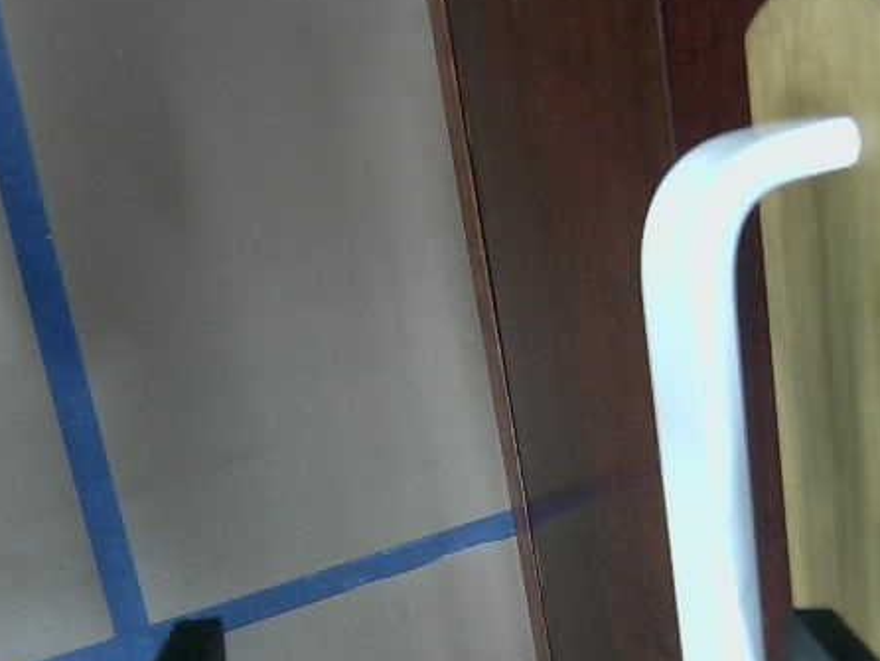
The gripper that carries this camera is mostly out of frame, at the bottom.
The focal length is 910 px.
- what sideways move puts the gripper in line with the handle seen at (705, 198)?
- 27 mm to the right.
